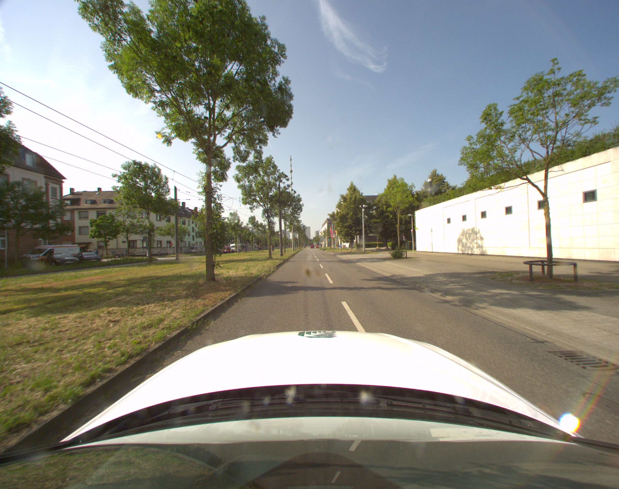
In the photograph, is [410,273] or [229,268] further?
[229,268]

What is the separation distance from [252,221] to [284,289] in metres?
55.1

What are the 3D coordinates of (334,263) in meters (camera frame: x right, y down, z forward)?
(1.63, 1.59, 18.08)

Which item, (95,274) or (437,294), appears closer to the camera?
(437,294)

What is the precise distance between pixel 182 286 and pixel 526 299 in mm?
9910

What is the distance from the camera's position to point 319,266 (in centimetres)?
1591

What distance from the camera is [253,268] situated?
14.1 metres

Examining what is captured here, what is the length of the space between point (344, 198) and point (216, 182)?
32.6 meters

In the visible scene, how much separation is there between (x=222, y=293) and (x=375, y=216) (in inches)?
1459

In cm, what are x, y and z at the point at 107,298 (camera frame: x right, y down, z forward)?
(-573, 152, 642)

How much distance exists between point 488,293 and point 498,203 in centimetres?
1538

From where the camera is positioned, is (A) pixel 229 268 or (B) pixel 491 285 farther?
(A) pixel 229 268

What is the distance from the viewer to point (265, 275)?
10901mm

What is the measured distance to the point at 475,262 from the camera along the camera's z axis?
1436 cm

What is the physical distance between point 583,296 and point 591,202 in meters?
10.6

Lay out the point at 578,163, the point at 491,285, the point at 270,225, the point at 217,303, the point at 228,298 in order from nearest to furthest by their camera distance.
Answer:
the point at 217,303 → the point at 228,298 → the point at 491,285 → the point at 578,163 → the point at 270,225

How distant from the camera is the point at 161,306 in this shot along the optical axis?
17.0 ft

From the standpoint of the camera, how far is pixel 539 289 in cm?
673

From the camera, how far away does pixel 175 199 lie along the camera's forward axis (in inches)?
1037

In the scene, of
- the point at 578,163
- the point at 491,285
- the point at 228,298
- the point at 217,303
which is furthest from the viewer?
the point at 578,163

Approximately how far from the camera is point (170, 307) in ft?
17.1

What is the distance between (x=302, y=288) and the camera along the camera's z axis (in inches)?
316

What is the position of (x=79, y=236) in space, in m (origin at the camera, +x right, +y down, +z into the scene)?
(-48.52, -1.43, 47.91)
